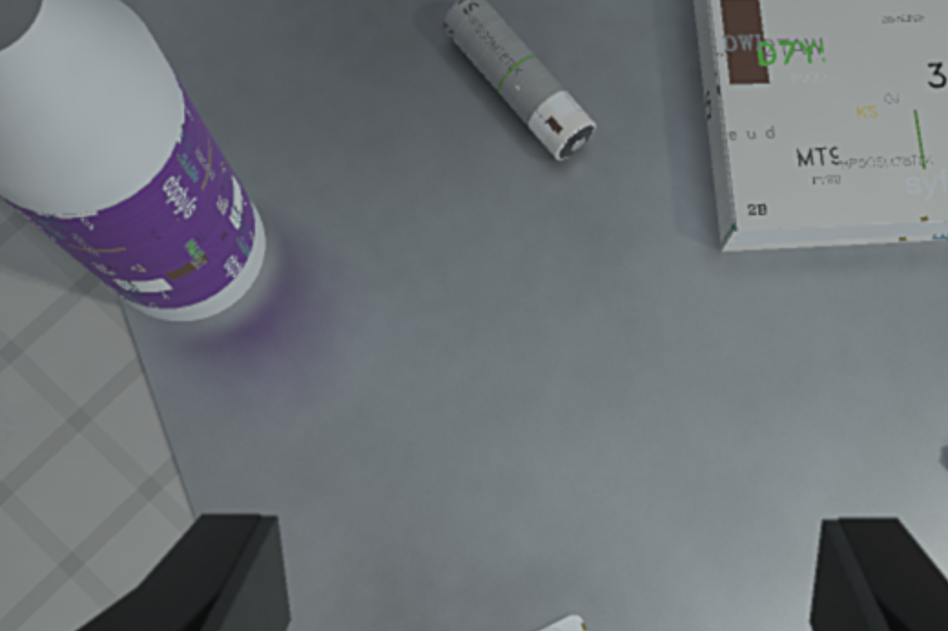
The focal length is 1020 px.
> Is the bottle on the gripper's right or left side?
Left
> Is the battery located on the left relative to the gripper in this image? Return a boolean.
True
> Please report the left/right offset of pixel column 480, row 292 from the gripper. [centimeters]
2.9 cm left
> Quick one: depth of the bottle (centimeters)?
24.1 cm
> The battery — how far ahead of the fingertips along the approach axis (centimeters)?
26.7 cm
